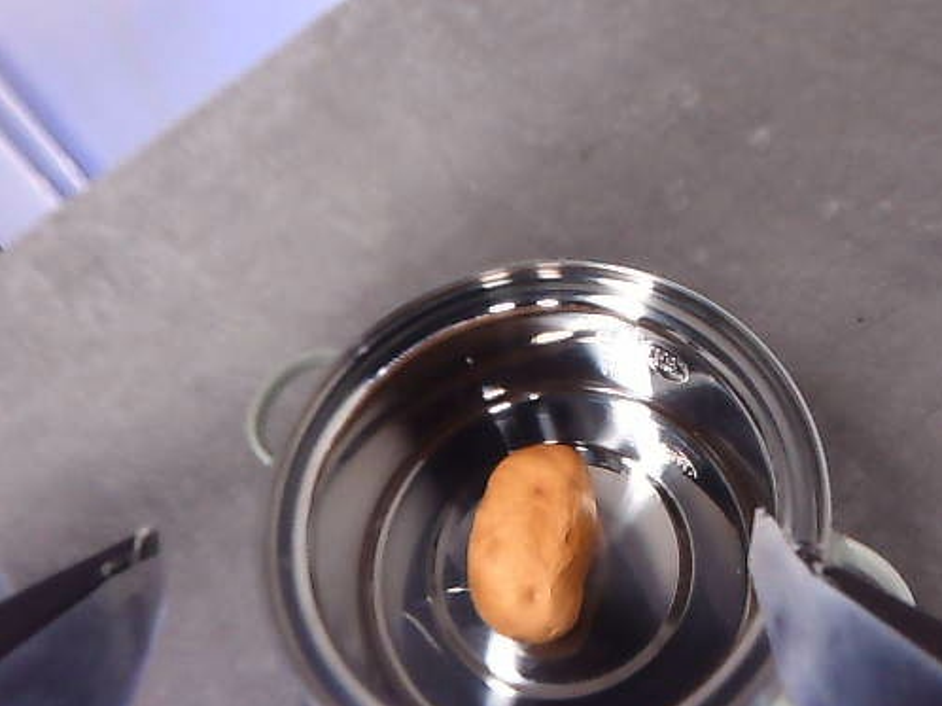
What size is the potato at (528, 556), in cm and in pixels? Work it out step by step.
Real size: about 8.9 cm
Endpoints: (509, 636), (556, 445)
Apparent size = sqrt((556 - 509)^2 + (636 - 445)^2) = 197 px
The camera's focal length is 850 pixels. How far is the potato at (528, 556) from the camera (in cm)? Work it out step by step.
Depth = focal length * real size / apparent size = 850 * 8.9 / 197 = 38.4 cm
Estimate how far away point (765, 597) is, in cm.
13.0
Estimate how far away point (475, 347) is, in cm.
42.9
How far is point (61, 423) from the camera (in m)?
0.617
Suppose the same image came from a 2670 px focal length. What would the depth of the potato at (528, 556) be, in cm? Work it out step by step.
Depth = focal length * real size / apparent size = 2670 * 8.9 / 197 = 120.6 cm
